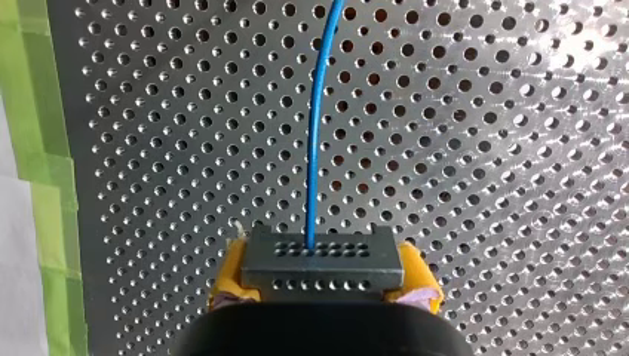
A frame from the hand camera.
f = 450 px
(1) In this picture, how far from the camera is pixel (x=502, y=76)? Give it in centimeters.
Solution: 29.3
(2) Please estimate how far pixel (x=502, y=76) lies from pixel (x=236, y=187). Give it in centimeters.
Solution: 20.5
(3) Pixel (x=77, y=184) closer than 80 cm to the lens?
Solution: yes
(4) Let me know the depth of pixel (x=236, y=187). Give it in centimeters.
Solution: 34.8
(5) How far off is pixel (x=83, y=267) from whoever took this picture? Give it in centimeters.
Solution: 39.6
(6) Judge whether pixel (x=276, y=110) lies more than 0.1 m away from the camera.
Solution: yes
